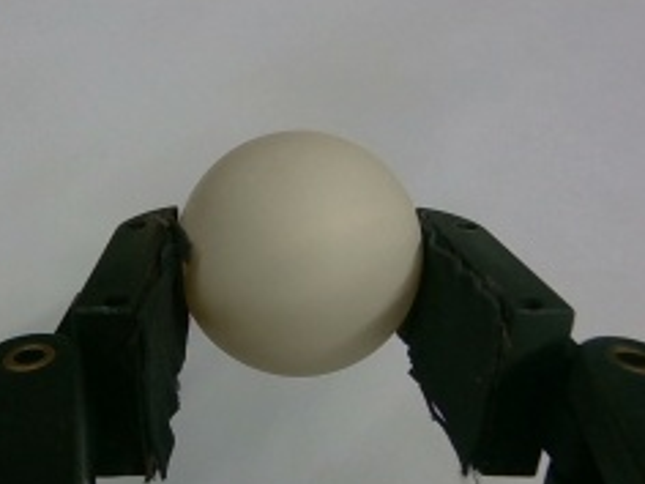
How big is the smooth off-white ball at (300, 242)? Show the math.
Real span ~ 3.7 cm
Edge pixels: (300, 132), (300, 373)
Span in the image = 373 - 132 = 241 px
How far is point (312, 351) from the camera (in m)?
0.089
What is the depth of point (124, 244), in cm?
9.2
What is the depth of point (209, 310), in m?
0.092
